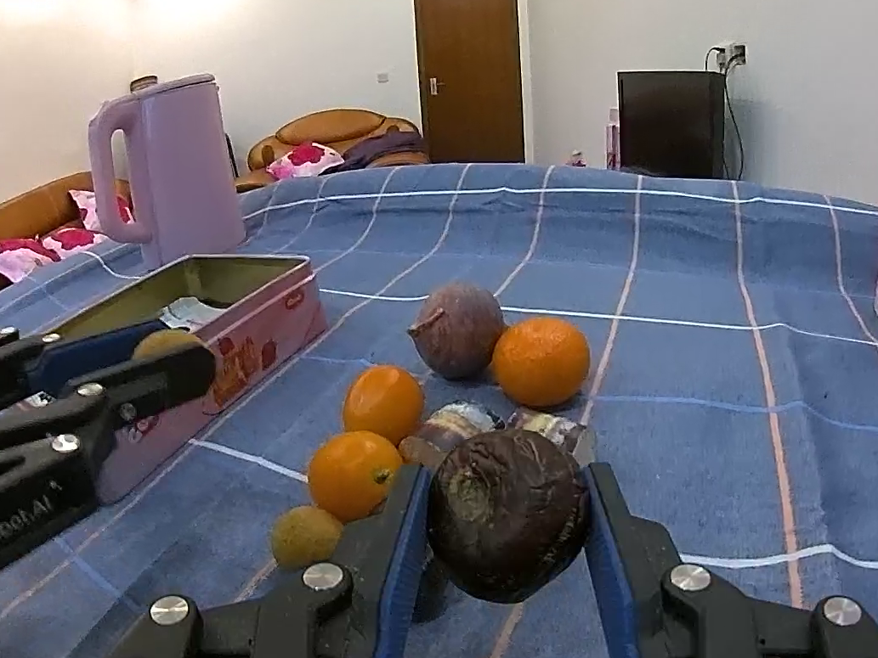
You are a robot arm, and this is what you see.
In standard image coordinates, where y grows downward, which of the purple-brown fruit at pixel (459, 326) or the dark brown wrinkled fruit at pixel (506, 498) has the smaller y value?
Options: the dark brown wrinkled fruit | the purple-brown fruit
the purple-brown fruit

If a level laser beam moves upward across the image from its bottom, which of the purple-brown fruit at pixel (459, 326) or the dark brown wrinkled fruit at pixel (506, 498) does it cross first?
Options: the purple-brown fruit | the dark brown wrinkled fruit
the dark brown wrinkled fruit

